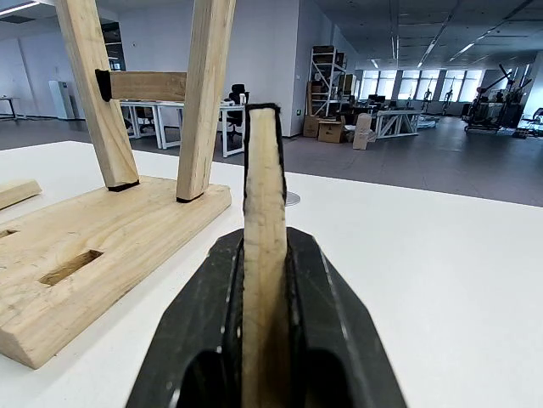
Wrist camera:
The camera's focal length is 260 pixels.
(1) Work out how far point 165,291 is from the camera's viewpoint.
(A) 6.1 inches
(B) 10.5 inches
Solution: A
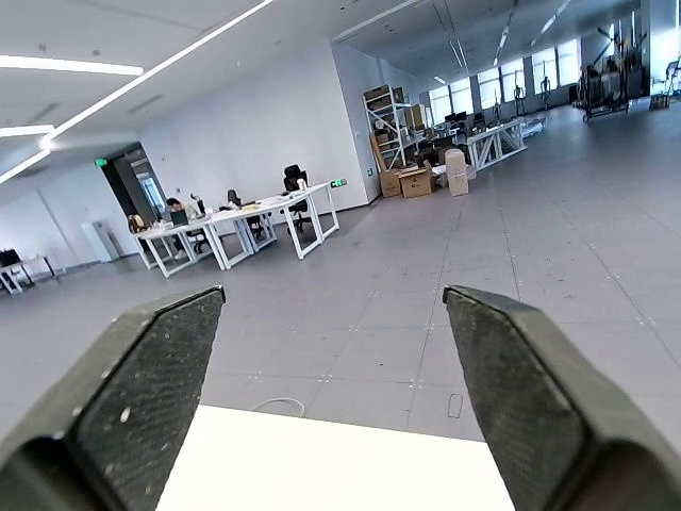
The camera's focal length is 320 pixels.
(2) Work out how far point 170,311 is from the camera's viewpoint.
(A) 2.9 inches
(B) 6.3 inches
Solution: A
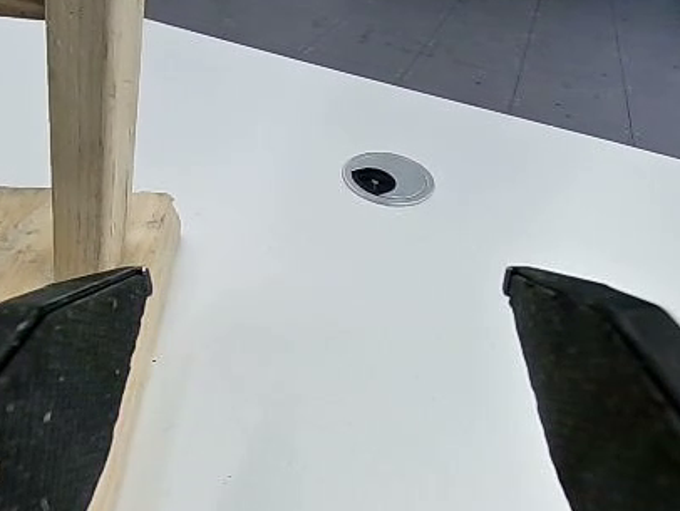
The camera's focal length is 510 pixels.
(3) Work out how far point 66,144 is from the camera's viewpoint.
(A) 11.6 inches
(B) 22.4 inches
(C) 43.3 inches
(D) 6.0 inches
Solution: D
